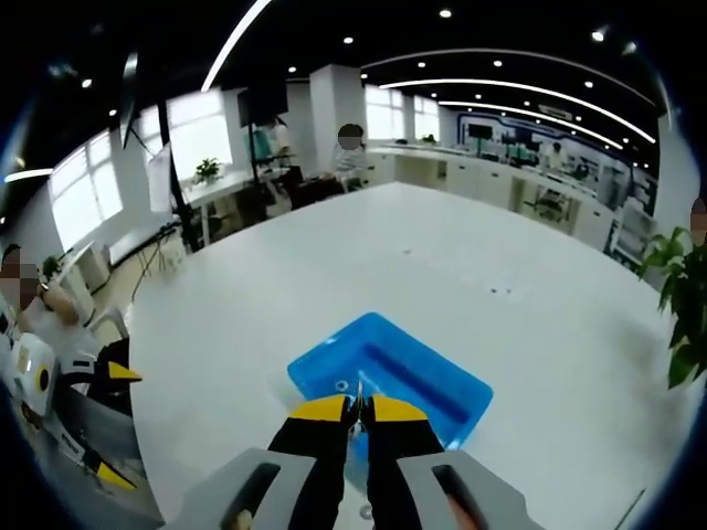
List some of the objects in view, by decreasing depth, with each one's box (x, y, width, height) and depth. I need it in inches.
1. black monitor: [467, 124, 26, 15]; 149.0 in
2. black monitor: [515, 127, 17, 18]; 137.7 in
3. white cabinet: [367, 153, 30, 33]; 115.8 in
4. green potted plant: [194, 158, 27, 25]; 88.9 in
5. white cabinet: [446, 161, 32, 38]; 86.7 in
6. white cabinet: [477, 163, 36, 47]; 75.9 in
7. black monitor: [238, 80, 50, 47]; 48.5 in
8. blue plastic tray: [287, 312, 206, 136]; 10.5 in

